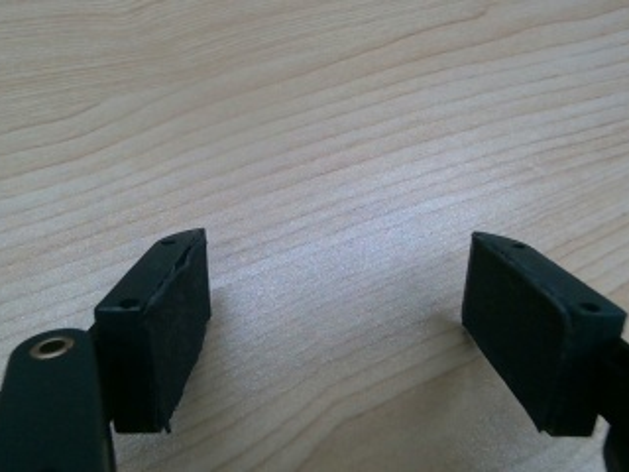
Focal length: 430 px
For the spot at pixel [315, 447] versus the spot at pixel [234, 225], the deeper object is the spot at pixel [234, 225].
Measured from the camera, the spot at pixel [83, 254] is 111 mm away.
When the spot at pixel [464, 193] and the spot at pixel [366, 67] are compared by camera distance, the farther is the spot at pixel [366, 67].
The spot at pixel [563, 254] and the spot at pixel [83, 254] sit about 132 mm from each other.
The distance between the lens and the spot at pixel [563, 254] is 122 mm.
